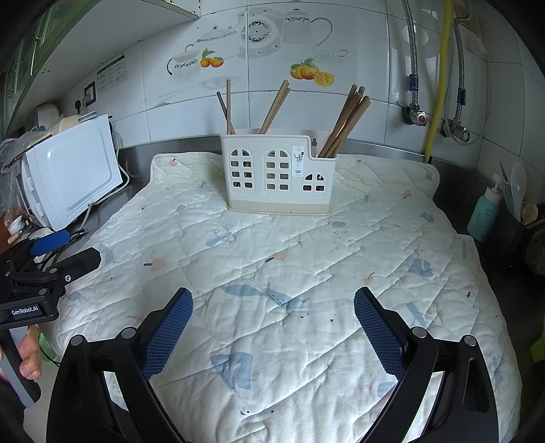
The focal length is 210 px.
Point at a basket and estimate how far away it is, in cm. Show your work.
Pixel: (275, 172)
Endpoints: (224, 169), (334, 173)
Size in the image = sqrt((334 - 224)^2 + (173 - 169)^2) = 110 px
Actual size: about 18.6 cm
Depth = focal length * actual size / size in the image = 210 * 18.6 / 110 = 35.5 cm
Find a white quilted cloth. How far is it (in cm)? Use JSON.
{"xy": [273, 357], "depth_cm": 17.2}
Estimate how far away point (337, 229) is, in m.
0.334
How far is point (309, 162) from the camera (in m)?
0.316
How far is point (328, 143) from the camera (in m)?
0.294
